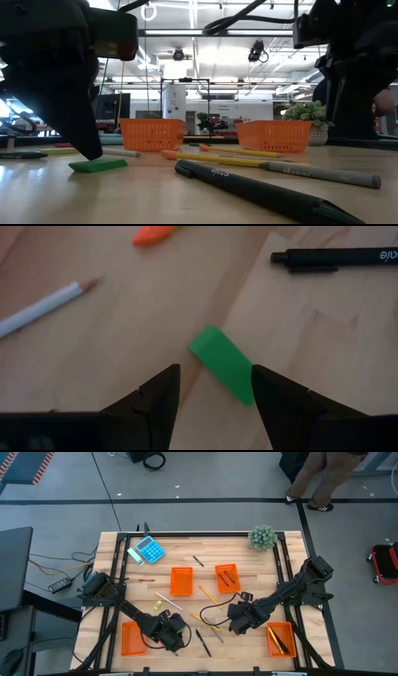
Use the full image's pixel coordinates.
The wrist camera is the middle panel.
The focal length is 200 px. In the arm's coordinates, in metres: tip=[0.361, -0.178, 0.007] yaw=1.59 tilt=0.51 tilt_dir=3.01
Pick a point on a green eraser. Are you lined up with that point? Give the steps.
Green eraser: at (225, 364)
Going straight down, the gripper lands at: (215, 374)
Gap right in the picture ≈ 0.006 m
Gap up in the picture ≈ 0.006 m
Picture right, in the arm's axes = (cos(yaw), sin(yaw)) = (cos(1.59), sin(1.59)) = (-0.019, 1.000)
Picture up, in the arm's axes = (-sin(yaw), cos(yaw)) = (-1.000, -0.019)
Move = gap right * picture right + gap up * picture up = 0.006 * (-0.019, 1.000) + 0.006 * (-1.000, -0.019) = (-0.006, 0.006) m
New position = tip + move = (0.361, -0.178) + (-0.006, 0.006) = (0.355, -0.172) m
Distance to move = sqrt((-0.006)^2 + 0.006^2) = 0.008 m
Lined up (within 0.02 m)? 0.008 < 0.02, so yes
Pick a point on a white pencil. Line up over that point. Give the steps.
White pencil: at (43, 305)
Going straight down, the gripper lands at: (215, 374)
Gap right in the picture ≈ -0.103 m
Gap up in the picture ≈ 0.041 m
Picture right, in the arm's axes = (cos(yaw), sin(yaw)) = (cos(1.59), sin(1.59)) = (-0.019, 1.000)
Picture up, in the arm's axes = (-sin(yaw), cos(yaw)) = (-1.000, -0.019)
Move = gap right * picture right + gap up * picture up = -0.103 * (-0.019, 1.000) + 0.041 * (-1.000, -0.019) = (-0.039, -0.104) m
New position = tip + move = (0.361, -0.178) + (-0.039, -0.104) = (0.322, -0.282) m
Distance to move = sqrt((-0.039)^2 + (-0.104)^2) = 0.111 m
Already lined up (within 0.02 m)? 0.111 >= 0.02, so no
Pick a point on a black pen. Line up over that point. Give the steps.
Black pen: at (339, 257)
Going straight down, the gripper lands at: (215, 374)
Gap right in the picture ≈ 0.083 m
Gap up in the picture ≈ 0.075 m
Picture right, in the arm's axes = (cos(yaw), sin(yaw)) = (cos(1.59), sin(1.59)) = (-0.019, 1.000)
Picture up, in the arm's axes = (-sin(yaw), cos(yaw)) = (-1.000, -0.019)
Move = gap right * picture right + gap up * picture up = 0.083 * (-0.019, 1.000) + 0.075 * (-1.000, -0.019) = (-0.077, 0.082) m
New position = tip + move = (0.361, -0.178) + (-0.077, 0.082) = (0.284, -0.096) m
Distance to move = sqrt((-0.077)^2 + 0.082^2) = 0.112 m
Already lined up (within 0.02 m)? 0.112 >= 0.02, so no
